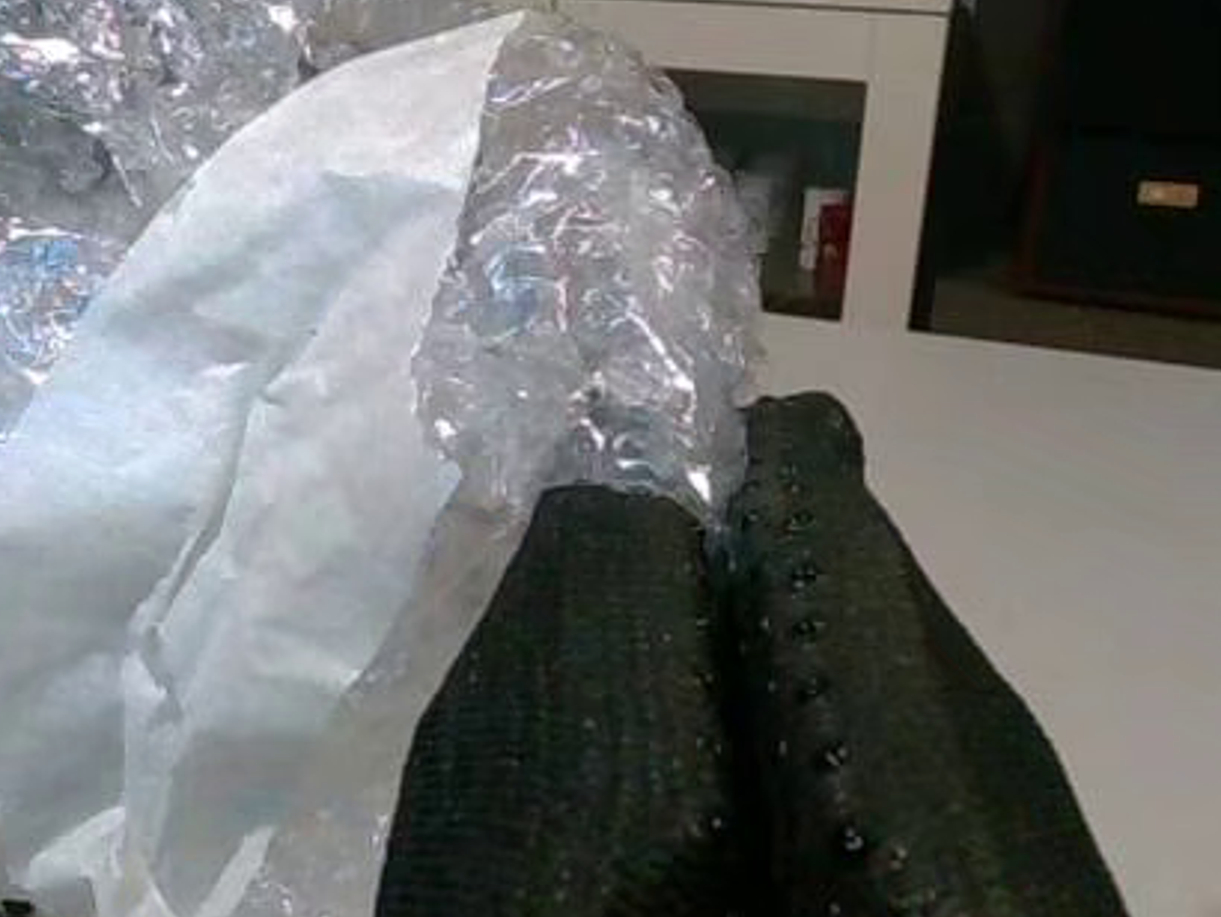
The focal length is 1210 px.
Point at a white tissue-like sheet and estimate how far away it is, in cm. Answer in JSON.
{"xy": [180, 561], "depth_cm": 10.9}
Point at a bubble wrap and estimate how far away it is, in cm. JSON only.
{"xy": [16, 84], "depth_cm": 12.2}
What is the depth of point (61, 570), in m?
0.109
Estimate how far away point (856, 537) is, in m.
0.075
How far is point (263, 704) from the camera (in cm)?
10.5
